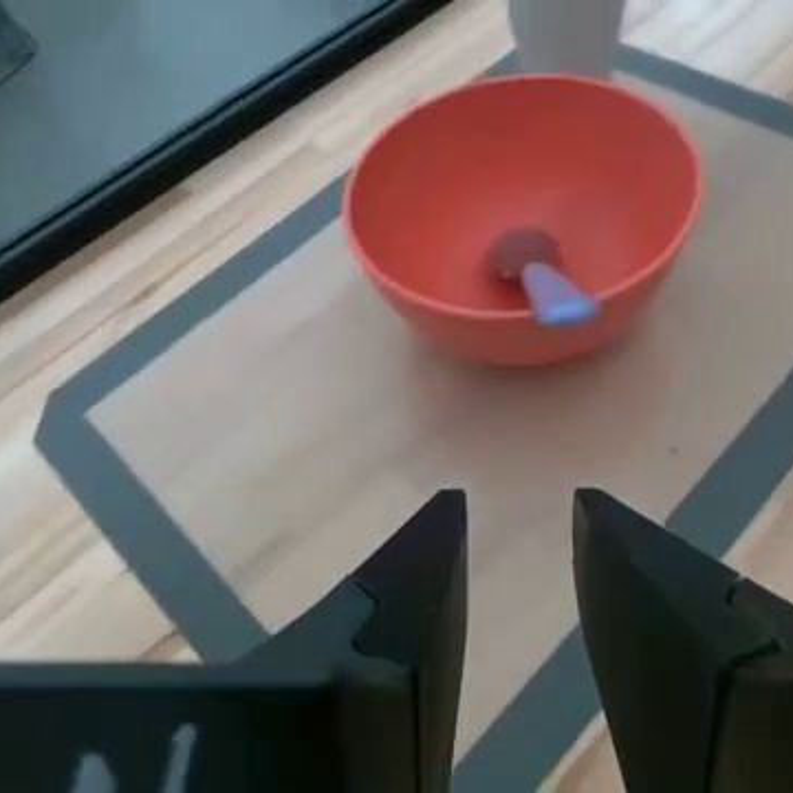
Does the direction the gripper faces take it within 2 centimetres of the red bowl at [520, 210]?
No.
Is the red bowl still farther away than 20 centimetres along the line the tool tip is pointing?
Yes.
